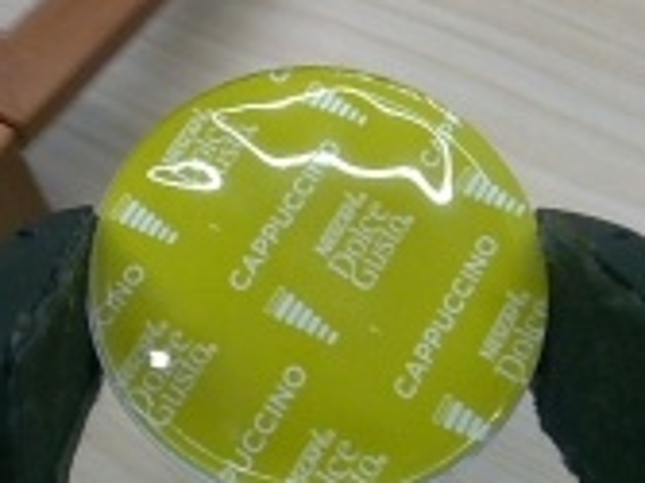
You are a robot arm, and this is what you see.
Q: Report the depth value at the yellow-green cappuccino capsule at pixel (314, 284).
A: 92mm
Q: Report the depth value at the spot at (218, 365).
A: 91mm
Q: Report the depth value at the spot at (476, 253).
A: 95mm
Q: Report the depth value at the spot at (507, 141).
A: 224mm
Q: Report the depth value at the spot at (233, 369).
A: 91mm
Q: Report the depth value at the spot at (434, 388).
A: 92mm
